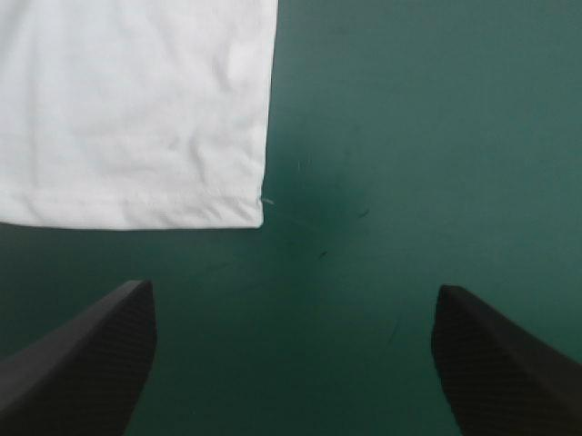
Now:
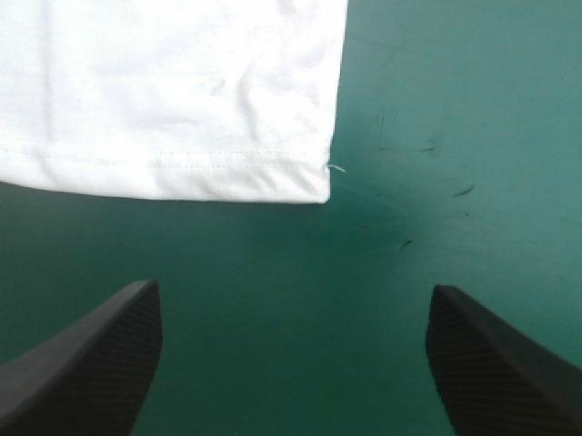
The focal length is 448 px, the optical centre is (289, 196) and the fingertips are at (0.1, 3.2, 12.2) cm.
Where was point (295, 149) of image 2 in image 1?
[234, 188]
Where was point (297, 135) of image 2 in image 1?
[236, 178]
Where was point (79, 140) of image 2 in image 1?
[60, 186]
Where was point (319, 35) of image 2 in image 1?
[250, 106]
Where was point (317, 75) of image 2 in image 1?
[250, 135]
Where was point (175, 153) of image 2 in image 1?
[139, 194]
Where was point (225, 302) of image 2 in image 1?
[185, 307]
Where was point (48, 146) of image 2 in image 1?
[34, 191]
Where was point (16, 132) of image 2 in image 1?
[5, 181]
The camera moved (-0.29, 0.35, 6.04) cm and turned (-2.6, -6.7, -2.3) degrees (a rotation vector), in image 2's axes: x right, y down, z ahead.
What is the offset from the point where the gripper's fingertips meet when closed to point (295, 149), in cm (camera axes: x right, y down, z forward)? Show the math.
In image 1: (234, 188)
Lens distortion: small
Corrected for the turn = (234, 188) rotated by (2.6, 6.7, 2.3) degrees = (287, 167)
Parallax in y = 167 - 149 = 18 px
Pixels from centre = 167 - 196 = -29 px
Depth = (focal length * move down - pixels from centre * move ahead) / parallax = (448 * 0.35 - (-29) * 6.04) / 18 = (156.8 - (-175.16)) / 18 = 331.96 / 18 = 18.4 cm
Right of the camera = (x - centre x) * depth / focal length = (295 - 289) * 18.4 / 448 = 0.2 cm
Down from the camera = (y - centre y) * depth / focal length = (149 - 196) * 18.4 / 448 = -1.9 cm
Offset = (right, down, depth) - fingertips = (0.2, -1.9, 18.4) - (0.1, 3.2, 12.2) = (0.1, -5.1, 6.2) cm
Between the fingers? no
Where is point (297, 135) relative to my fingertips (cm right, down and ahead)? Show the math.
In image 1: (236, 178)
Lens distortion: small
Corrected for the turn = (236, 178) rotated by (2.6, 6.7, 2.3) degrees = (290, 157)
Parallax in y = 157 - 135 = 22 px
Pixels from centre = 157 - 196 = -39 px
Depth = (focal length * move down - pixels from centre * move ahead) / parallax = (448 * 0.35 - (-39) * 6.04) / 22 = (156.8 - (-235.56)) / 22 = 392.36 / 22 = 17.8 cm
Right of the camera = (x - centre x) * depth / focal length = (297 - 289) * 17.8 / 448 = 0.3 cm
Down from the camera = (y - centre y) * depth / focal length = (135 - 196) * 17.8 / 448 = -2.4 cm
Offset = (right, down, depth) - fingertips = (0.3, -2.4, 17.8) - (0.1, 3.2, 12.2) = (0.2, -5.6, 5.6) cm
Between the fingers? no
